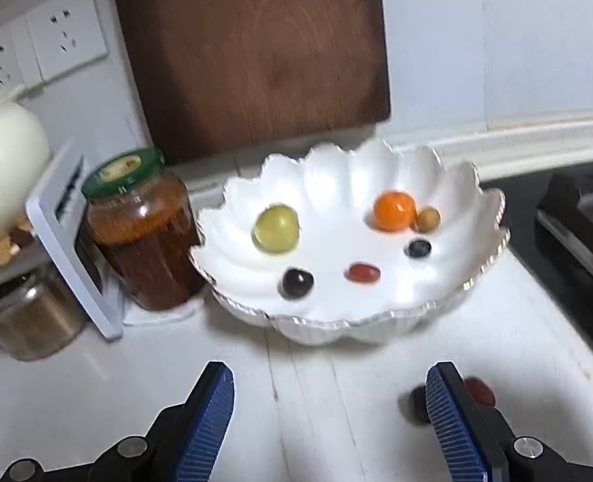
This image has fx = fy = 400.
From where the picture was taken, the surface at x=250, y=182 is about 44 centimetres away.
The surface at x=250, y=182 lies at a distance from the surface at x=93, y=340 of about 24 centimetres.
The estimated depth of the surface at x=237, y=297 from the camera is 33 centimetres.
